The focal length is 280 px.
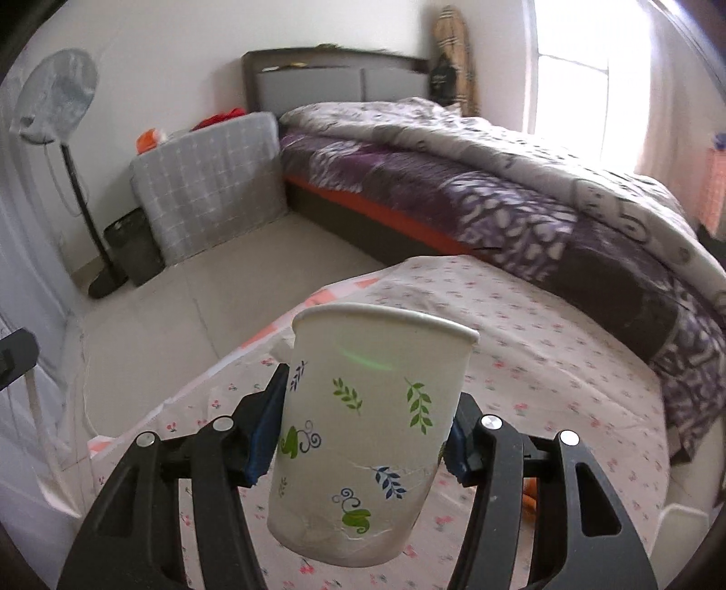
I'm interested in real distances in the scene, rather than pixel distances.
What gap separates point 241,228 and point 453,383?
1.27 m

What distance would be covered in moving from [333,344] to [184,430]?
0.971 ft

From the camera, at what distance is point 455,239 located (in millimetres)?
569

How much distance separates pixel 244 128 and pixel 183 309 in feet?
2.49

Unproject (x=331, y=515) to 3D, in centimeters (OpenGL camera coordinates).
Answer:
(-0.7, -6.0, -6.1)

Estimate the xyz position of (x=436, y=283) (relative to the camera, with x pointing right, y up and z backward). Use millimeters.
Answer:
(122, 27, -420)

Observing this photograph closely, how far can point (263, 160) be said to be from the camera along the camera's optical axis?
1.06m

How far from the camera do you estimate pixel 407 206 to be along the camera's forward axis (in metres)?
0.65

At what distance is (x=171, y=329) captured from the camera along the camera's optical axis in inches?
29.61

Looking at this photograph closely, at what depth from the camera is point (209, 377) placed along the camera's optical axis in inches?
12.25

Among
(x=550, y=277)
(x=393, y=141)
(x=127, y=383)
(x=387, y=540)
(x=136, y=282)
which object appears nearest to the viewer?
(x=387, y=540)

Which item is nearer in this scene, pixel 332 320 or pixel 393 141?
pixel 332 320

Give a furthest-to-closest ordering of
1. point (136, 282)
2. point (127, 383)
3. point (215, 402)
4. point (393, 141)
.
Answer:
point (136, 282), point (393, 141), point (127, 383), point (215, 402)

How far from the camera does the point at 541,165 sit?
0.50m

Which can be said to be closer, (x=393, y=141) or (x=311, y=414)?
(x=311, y=414)

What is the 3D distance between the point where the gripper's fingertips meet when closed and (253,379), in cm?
22.9

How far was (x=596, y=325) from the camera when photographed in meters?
0.33

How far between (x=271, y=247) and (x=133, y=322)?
0.63 m

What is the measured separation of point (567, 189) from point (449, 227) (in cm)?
29.9

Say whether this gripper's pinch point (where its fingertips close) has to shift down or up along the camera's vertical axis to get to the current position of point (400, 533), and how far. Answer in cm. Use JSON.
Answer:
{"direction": "down", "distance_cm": 3.5}

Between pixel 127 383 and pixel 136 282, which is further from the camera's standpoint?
pixel 136 282

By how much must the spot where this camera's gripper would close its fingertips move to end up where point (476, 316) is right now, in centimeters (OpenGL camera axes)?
(16.0, 1.5, -22.8)

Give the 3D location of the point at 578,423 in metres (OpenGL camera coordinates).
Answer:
(0.255, -0.141, -0.224)

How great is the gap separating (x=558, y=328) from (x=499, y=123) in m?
2.52

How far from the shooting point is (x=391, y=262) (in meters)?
0.86

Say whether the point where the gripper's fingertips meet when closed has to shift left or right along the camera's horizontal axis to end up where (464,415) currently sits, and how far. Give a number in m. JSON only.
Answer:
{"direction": "right", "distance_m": 0.034}

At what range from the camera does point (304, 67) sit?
1191 mm
